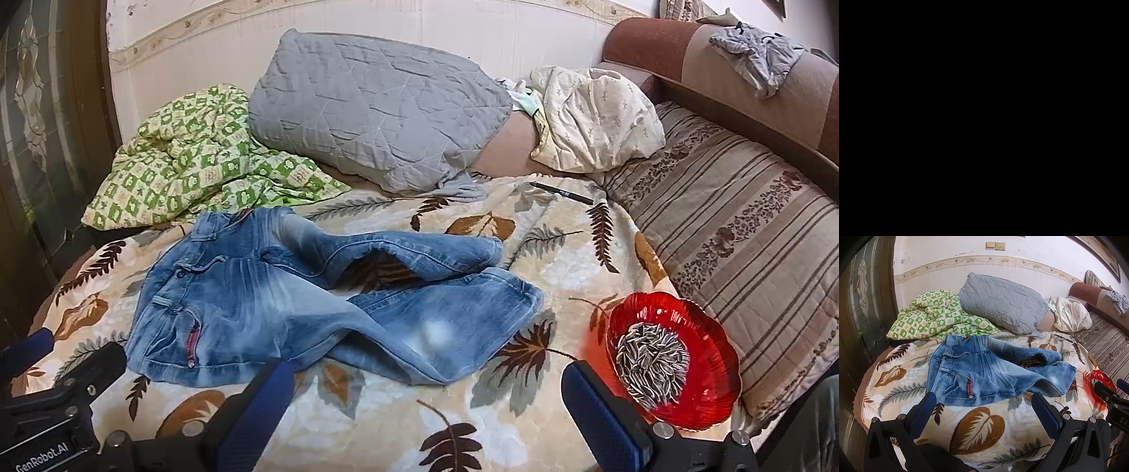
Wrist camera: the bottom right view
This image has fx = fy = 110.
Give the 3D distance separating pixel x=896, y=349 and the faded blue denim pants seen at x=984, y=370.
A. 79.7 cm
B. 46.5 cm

B. 46.5 cm

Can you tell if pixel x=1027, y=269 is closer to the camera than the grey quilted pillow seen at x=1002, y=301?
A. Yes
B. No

B. No

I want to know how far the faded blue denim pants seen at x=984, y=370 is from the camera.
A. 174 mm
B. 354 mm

B. 354 mm

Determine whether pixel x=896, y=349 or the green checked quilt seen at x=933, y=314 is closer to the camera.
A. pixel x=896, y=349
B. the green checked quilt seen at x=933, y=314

A. pixel x=896, y=349

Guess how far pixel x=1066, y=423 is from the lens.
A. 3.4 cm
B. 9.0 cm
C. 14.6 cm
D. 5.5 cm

D. 5.5 cm

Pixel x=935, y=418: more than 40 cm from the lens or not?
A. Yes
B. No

B. No

